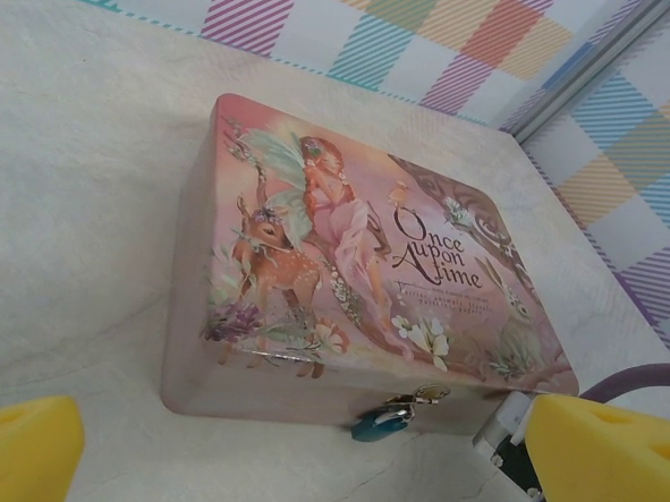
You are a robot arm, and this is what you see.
Query: is the tin near (375,262) more right than the gripper fingers
Return a boolean.
Result: True
Query: From the fingertips, how far forward (along the gripper axis) is the tin near (375,262) in centimeters? Leave out the unit.
Result: 15.5
